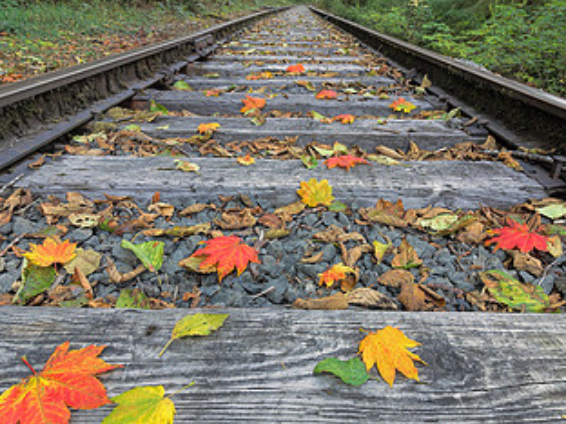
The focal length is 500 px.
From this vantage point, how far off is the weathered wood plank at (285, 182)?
About 113.9 centimetres.
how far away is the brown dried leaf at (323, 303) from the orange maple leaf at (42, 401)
About 39.6 centimetres.
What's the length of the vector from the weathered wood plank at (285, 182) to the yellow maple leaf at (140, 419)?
About 68.1 centimetres.
